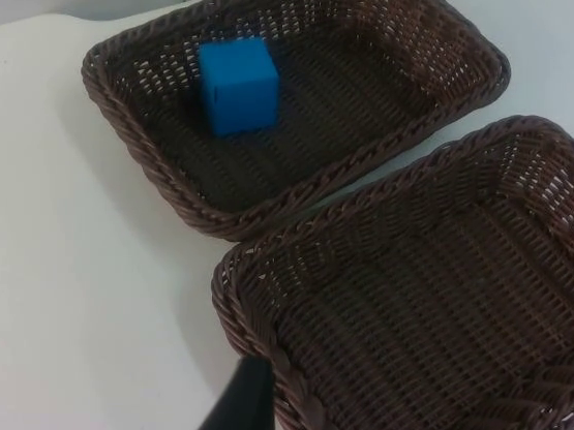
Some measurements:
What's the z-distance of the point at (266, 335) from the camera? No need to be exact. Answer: 39 cm from the camera.
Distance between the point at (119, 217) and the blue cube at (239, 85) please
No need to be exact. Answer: That's roughly 13 cm.
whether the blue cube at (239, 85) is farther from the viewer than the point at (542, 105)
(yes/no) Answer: no
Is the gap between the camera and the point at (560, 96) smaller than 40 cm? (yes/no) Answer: no
